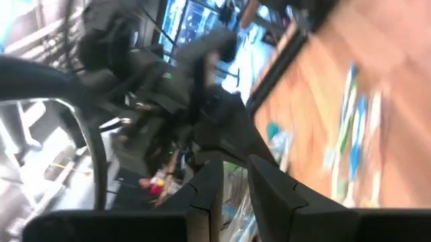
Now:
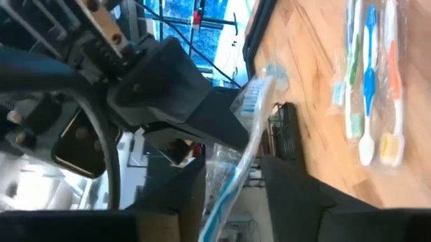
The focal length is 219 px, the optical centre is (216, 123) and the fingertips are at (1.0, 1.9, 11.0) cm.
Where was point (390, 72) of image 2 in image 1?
[373, 151]
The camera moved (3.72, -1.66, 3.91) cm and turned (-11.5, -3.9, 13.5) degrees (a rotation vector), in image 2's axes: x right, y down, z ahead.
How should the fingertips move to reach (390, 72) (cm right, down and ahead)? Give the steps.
Same point in image 1: (373, 151)
Lens distortion: small
With the camera's turn undone = (373, 151) rotated by (11.5, 3.9, -13.5) degrees = (396, 66)
Shift in x = 396 - 390 = 6 px, too small to triangulate
Estimated depth ≈ 22.4 cm
Right of the camera ≈ 18.0 cm
Down from the camera ≈ -5.3 cm
Offset = (right, down, depth) - fingertips = (18.0, -5.3, 22.4) - (1.0, 1.9, 11.0) = (17.0, -7.2, 11.4) cm
Between the fingers? no
